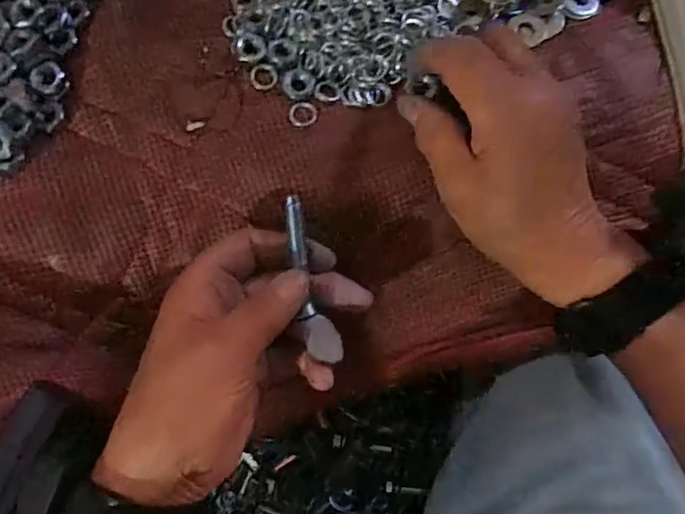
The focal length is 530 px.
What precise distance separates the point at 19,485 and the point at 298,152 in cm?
20.4

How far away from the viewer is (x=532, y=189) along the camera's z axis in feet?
0.787

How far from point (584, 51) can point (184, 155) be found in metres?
0.227

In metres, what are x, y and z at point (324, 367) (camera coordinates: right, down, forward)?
(-0.008, 0.050, 0.238)

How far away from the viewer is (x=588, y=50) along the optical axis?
1.004ft

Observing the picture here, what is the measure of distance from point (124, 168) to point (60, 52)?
69mm

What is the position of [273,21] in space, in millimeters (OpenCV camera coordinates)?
(-37, -126, 279)

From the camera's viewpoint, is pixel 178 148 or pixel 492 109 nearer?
pixel 492 109

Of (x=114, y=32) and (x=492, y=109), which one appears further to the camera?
(x=114, y=32)

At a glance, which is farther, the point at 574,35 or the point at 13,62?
the point at 574,35

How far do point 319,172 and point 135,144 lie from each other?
97 millimetres

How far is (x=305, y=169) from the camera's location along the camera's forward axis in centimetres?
27.8

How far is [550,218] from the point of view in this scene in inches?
9.44

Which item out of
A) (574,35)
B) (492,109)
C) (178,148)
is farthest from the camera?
(574,35)

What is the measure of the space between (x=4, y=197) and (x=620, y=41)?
340mm

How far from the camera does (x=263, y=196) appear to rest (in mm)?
275

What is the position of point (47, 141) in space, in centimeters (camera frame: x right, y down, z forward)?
(-15.0, -5.9, 25.7)

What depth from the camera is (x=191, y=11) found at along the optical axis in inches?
11.13

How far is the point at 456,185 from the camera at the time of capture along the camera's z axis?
0.851ft

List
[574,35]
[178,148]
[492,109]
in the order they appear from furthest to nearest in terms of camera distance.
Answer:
[574,35] > [178,148] > [492,109]

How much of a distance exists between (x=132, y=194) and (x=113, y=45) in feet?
0.268

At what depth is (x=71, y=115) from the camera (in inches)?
10.34

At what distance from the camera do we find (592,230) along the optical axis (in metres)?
0.244
